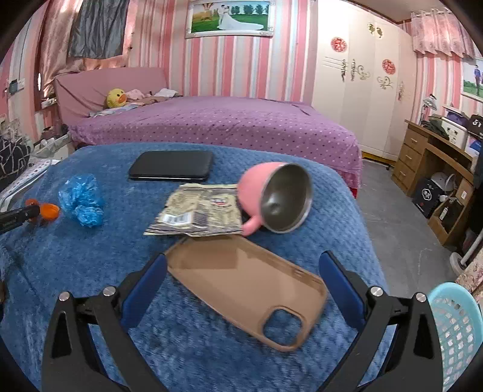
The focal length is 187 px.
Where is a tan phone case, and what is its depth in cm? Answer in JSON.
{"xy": [247, 283], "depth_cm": 15.2}
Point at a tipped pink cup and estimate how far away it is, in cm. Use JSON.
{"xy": [272, 196], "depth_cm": 25.0}
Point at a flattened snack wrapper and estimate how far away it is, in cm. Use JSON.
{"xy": [199, 211], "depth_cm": 19.5}
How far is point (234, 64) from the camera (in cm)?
223.0
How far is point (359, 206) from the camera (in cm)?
116.5
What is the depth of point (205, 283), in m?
0.150
